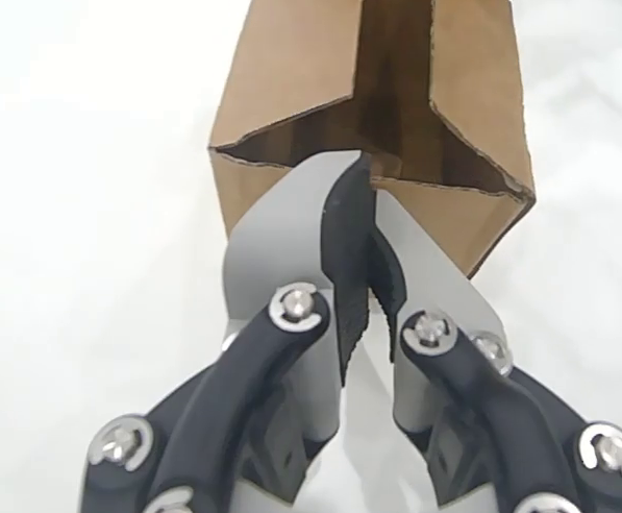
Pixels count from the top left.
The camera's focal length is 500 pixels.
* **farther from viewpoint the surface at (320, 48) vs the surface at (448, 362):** The surface at (320, 48)
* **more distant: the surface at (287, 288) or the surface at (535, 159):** The surface at (535, 159)
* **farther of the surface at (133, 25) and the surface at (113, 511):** The surface at (133, 25)
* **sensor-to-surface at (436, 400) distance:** 82 mm
